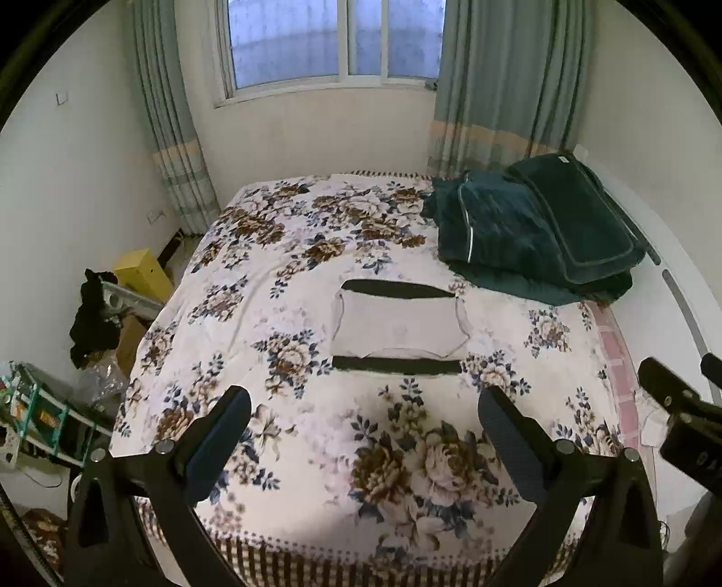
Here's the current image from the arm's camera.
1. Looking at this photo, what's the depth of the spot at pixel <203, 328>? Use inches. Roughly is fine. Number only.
27
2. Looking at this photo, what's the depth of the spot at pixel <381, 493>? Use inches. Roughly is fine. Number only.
18
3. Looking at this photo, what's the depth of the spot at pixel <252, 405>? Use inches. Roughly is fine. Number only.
22
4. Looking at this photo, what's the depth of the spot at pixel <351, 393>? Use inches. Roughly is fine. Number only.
23
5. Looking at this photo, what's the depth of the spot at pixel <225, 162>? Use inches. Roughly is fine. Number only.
53
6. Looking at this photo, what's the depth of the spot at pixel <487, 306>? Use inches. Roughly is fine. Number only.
29
